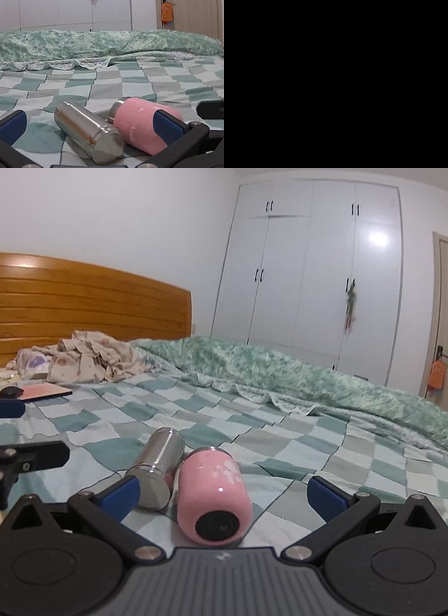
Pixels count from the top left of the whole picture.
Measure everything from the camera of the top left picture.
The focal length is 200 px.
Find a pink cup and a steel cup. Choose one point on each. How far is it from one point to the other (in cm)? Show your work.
Pink cup: pixel (140, 125), depth ≈ 27.8 cm
Steel cup: pixel (88, 131), depth ≈ 28.0 cm
Offset across the image ≈ 7.7 cm
Depth offset = 28.0 − 27.8 = 0.2 cm
Distance = √(offset across the image² + depth offset²) = √(7.7² + 0.2²) = 7.7 cm
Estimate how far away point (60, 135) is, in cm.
34.5
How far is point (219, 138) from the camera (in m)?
0.080
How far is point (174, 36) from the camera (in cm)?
106.1
